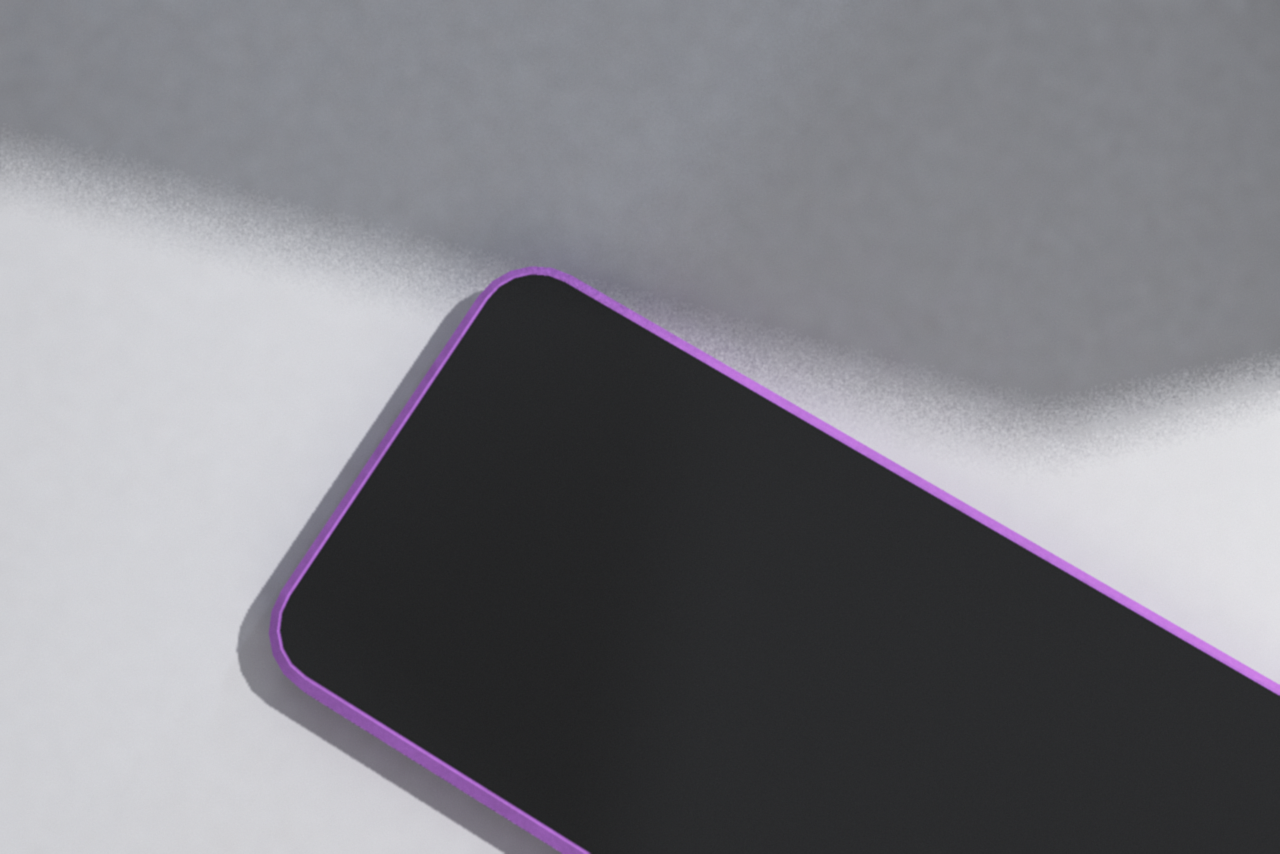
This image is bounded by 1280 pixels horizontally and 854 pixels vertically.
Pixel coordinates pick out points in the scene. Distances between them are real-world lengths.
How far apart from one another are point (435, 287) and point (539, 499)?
42 millimetres

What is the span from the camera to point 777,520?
28.0 centimetres

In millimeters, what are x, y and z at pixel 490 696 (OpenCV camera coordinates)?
(-22, 40, 272)

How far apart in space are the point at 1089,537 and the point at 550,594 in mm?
85

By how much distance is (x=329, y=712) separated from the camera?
10.99 inches

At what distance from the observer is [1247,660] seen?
284 millimetres

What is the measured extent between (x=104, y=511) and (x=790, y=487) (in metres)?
0.107

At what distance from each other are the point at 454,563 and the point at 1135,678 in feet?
0.338

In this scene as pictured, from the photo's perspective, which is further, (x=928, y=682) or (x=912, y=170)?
(x=912, y=170)

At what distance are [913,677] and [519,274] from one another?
87 mm

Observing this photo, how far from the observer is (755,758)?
270 mm

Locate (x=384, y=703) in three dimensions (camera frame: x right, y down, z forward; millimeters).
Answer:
(-38, 41, 271)

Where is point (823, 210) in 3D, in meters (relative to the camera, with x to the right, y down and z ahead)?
(0.030, -0.036, 0.303)

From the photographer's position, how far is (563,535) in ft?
0.914

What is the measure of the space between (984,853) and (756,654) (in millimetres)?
44

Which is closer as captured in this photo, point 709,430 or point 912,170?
point 709,430

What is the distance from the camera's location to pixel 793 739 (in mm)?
271

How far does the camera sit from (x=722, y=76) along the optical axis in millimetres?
309

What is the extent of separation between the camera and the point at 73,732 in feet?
0.911

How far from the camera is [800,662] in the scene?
27.4 cm
